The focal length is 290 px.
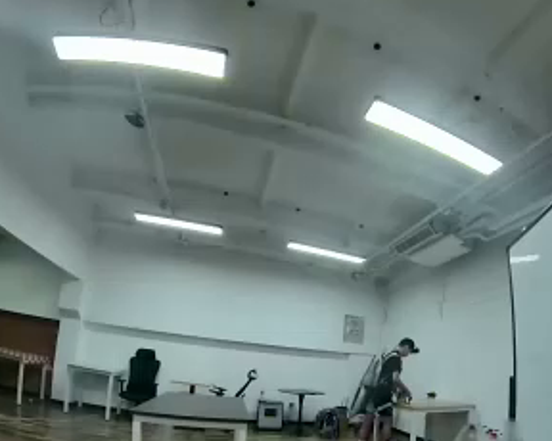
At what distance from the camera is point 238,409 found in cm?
200.3

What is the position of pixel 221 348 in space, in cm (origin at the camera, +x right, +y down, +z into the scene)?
(-102.3, 212.9, 477.9)

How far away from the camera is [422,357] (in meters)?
3.780

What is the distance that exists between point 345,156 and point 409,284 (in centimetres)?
296.0

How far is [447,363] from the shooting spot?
3199 mm

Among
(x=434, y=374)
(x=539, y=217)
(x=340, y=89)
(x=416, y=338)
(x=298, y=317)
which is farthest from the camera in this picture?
(x=298, y=317)

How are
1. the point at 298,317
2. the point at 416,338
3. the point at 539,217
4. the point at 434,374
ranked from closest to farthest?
the point at 539,217 < the point at 434,374 < the point at 416,338 < the point at 298,317

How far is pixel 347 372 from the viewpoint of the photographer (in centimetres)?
480.7

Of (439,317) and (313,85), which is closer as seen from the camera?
(313,85)

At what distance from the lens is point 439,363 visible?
3.353 meters

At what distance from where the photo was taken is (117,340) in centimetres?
463.0

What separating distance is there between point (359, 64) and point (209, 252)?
398.4cm

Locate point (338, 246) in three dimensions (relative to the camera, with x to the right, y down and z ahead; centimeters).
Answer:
(98.3, 39.2, 462.0)

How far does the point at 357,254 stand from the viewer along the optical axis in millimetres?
4393

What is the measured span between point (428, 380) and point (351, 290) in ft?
7.885

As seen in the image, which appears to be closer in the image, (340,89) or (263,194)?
(340,89)

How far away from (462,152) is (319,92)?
4.800 feet

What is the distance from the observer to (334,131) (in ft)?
10.421

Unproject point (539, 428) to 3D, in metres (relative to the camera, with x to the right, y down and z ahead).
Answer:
(0.825, 0.618, 0.508)

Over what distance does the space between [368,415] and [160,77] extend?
14.302 ft

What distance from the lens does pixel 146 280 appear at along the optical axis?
5.067 m

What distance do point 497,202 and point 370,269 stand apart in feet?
8.963

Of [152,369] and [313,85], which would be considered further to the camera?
[152,369]
